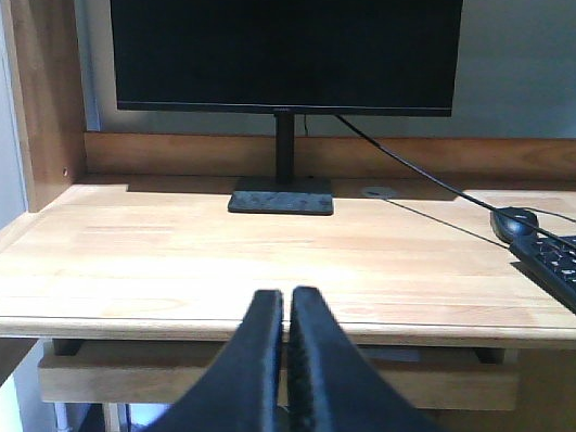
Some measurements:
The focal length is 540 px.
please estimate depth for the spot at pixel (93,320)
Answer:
57.0 centimetres
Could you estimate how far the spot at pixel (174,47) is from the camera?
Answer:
83.1 centimetres
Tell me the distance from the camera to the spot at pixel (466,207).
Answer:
92.7 centimetres
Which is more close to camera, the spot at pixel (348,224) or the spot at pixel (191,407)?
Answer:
the spot at pixel (191,407)
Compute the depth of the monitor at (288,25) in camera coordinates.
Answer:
81.5 centimetres
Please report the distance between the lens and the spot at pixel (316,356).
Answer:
8.8 centimetres
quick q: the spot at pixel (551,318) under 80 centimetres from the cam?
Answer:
yes
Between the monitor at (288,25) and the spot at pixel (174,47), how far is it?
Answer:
18.1 centimetres
